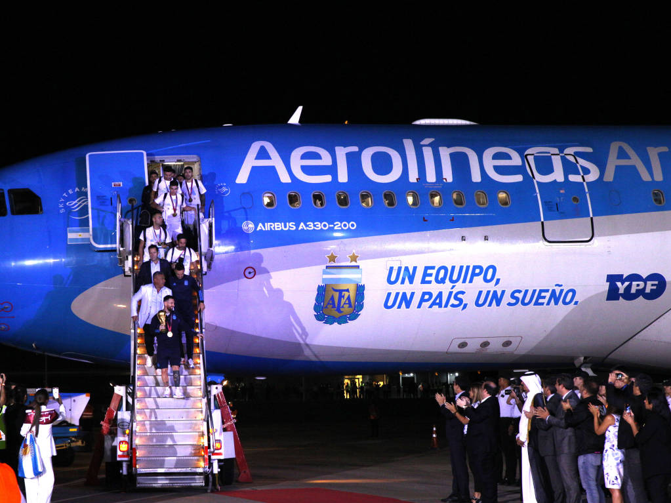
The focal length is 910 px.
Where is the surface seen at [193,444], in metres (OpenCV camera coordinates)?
(-2.01, 2.75, 12.94)

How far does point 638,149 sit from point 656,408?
7.69m

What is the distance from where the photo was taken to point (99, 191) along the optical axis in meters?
15.1

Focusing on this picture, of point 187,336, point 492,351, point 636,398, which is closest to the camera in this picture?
point 636,398

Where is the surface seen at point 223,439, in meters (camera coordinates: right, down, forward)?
(-1.65, 2.77, 13.41)

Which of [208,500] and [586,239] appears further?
[586,239]

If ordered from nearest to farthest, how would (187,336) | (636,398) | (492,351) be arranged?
(636,398)
(187,336)
(492,351)

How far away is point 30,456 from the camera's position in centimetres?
979

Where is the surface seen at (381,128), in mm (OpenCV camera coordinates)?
(843, -2250, 16628)

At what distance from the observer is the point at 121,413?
13.2 metres

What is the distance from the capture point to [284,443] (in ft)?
70.3

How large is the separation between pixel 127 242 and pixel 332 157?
3.84 meters

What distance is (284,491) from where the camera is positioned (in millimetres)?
12624

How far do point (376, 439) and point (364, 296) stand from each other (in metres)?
7.78

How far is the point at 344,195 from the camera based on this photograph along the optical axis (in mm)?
15476

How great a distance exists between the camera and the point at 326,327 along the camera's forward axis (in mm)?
15443

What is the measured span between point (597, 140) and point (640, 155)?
0.83 metres

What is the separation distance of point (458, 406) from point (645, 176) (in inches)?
271

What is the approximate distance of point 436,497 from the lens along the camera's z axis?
40.6ft

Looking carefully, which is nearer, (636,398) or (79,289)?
(636,398)

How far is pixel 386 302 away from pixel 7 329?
628cm

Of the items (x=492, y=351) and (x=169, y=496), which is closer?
(x=169, y=496)

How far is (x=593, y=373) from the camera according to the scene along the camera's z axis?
17896 millimetres
